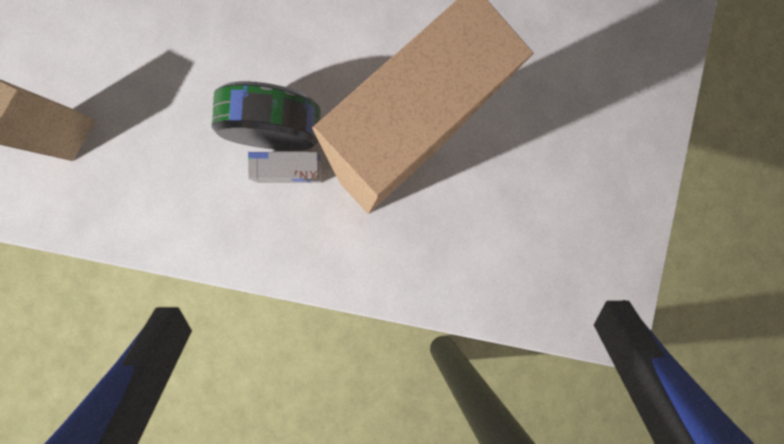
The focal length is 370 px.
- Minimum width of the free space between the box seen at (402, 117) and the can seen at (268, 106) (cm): 3.5
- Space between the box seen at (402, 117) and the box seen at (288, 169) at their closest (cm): 1.8
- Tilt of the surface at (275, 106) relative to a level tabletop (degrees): 21
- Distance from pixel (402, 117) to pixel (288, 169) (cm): 19.3
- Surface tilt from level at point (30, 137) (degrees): 90
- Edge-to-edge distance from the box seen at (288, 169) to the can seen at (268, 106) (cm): 0.4
